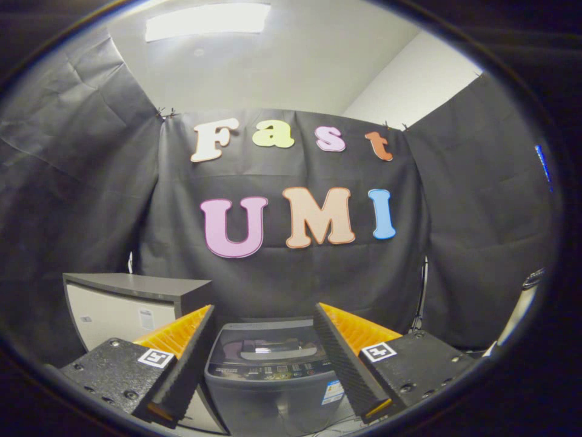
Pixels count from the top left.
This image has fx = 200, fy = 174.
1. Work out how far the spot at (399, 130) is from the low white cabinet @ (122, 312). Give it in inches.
Approximately 83.2 inches
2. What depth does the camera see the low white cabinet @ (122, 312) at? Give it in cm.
Approximately 26.0 centimetres
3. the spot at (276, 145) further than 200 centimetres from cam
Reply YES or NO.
NO
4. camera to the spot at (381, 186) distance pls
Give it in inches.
Approximately 44.7 inches
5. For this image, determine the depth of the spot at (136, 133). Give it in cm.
Approximately 74.8 centimetres
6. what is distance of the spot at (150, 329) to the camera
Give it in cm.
Approximately 26.9 centimetres
